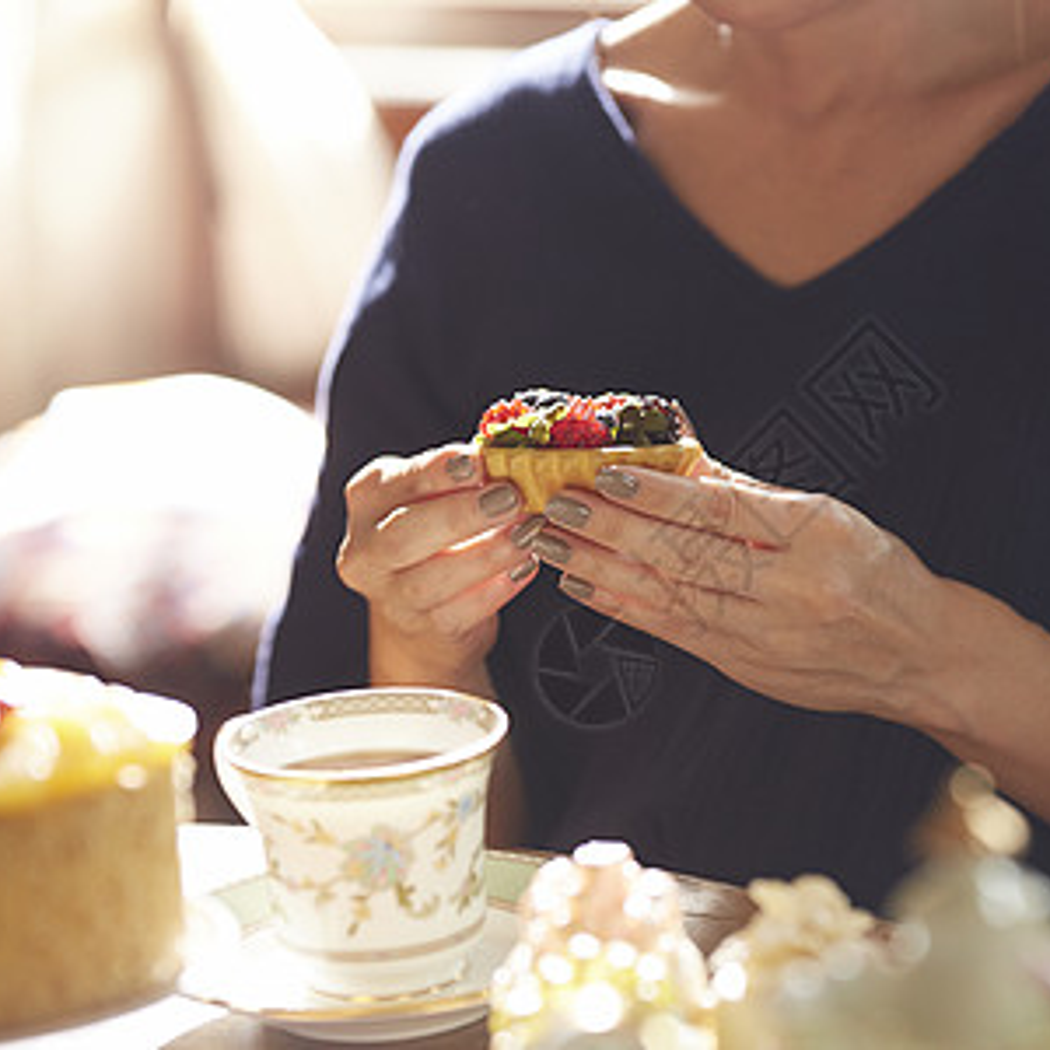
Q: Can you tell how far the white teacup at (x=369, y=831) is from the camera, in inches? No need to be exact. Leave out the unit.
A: 31
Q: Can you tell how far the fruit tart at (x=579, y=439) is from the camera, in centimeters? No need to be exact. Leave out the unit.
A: 98
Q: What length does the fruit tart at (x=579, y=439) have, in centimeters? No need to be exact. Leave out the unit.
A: 8
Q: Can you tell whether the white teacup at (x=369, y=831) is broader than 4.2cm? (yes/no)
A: yes
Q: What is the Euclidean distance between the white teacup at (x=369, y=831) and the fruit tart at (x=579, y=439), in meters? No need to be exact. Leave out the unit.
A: 0.24
